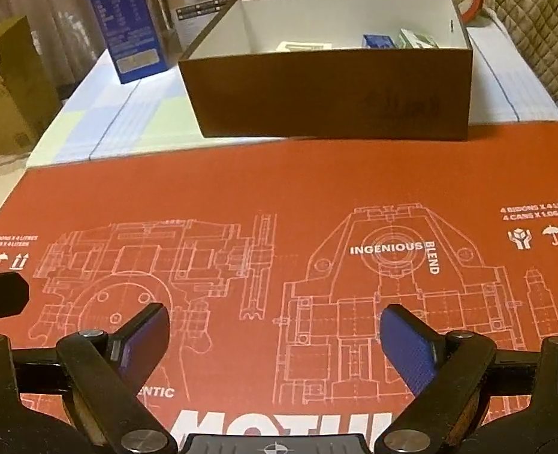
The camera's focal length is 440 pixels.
Which is the closer of the two, point column 341, row 400 or point column 255, row 244? Answer in a sentence. Point column 341, row 400 is nearer.
checking depth order, point column 150, row 167 or point column 361, row 60 nearer the camera? Tell me briefly. Point column 361, row 60, I think.
In terms of distance to the camera, which is greater: point column 75, row 84 or point column 352, row 98? Answer in a sentence. Point column 75, row 84 sits farther back.
